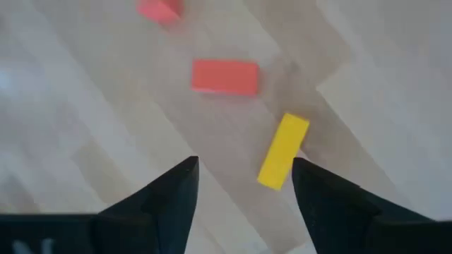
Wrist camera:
Operator: does the yellow block located at (282, 152) fall within 20 cm of gripper tips
Write 1 for yes and 0 for no.
Robot: 1
Operator: left or right of the jaws: the larger red block located at (224, 76)
Robot: Left.
Operator: 9 cm forward along the gripper axis — would that still leave it short of the larger red block located at (224, 76)? Write 1 for yes and 0 for no.
Robot: 1
